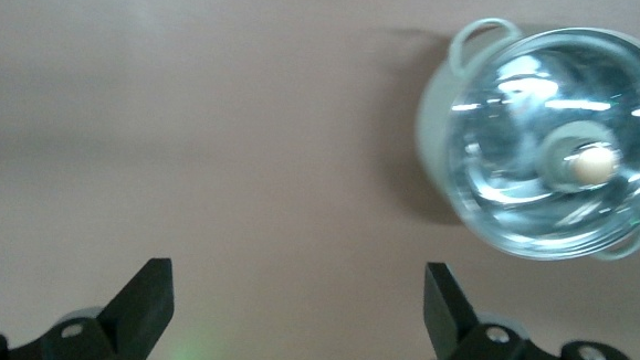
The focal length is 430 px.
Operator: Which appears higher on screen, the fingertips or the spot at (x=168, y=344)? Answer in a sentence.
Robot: The fingertips are higher in the 2D image.
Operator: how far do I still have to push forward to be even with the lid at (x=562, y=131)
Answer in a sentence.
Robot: Along the tool axis, the lid at (x=562, y=131) sits beyond the tool tip by 26.2 cm.
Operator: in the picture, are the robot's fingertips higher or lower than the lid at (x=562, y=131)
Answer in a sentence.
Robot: In the picture, the robot's fingertips appear lower than the lid at (x=562, y=131).
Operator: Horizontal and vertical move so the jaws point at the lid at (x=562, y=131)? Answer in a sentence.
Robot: To point right at the lid at (x=562, y=131), I need to shift 24.3 cm to the right and 3.1 cm up.
